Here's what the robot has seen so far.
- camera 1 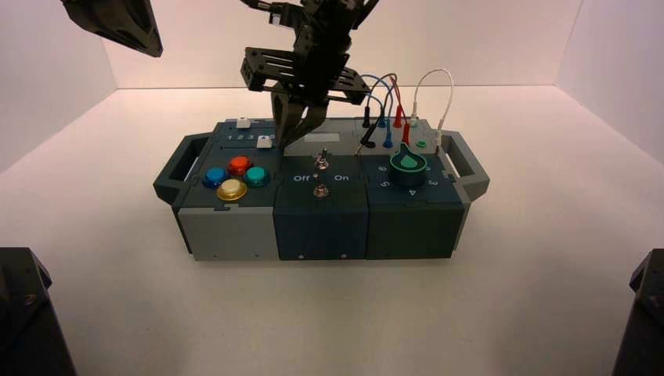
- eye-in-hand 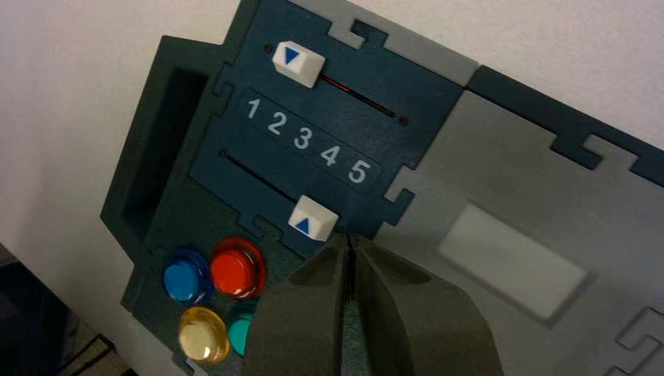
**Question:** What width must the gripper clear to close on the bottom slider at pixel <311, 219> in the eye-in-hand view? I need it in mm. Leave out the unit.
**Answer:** 19

